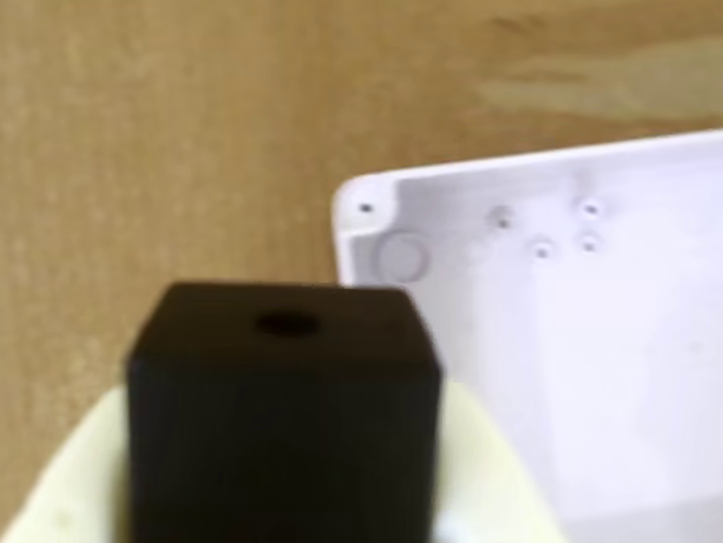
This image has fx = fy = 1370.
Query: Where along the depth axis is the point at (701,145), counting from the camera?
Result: approximately 0.287 m
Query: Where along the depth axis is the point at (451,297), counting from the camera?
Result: approximately 0.304 m
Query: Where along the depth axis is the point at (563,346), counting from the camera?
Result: approximately 0.308 m
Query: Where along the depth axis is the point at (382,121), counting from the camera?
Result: approximately 0.307 m
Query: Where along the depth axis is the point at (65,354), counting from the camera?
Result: approximately 0.306 m
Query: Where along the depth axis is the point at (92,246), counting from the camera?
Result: approximately 0.308 m
